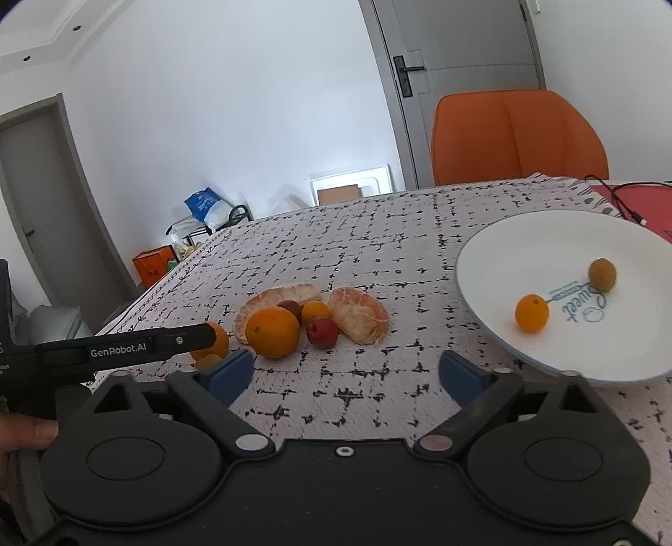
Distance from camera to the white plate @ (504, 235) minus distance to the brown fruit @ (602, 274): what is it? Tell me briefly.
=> 6.8 cm more distance.
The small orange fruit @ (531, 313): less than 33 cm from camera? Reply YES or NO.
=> YES
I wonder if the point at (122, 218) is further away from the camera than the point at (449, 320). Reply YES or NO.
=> YES
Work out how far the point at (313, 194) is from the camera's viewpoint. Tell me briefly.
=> Depth: 179.9 cm.
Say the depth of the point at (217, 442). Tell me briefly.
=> Its depth is about 5.6 cm.
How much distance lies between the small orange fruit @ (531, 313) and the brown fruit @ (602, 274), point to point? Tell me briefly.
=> It comes to 8.1 cm.
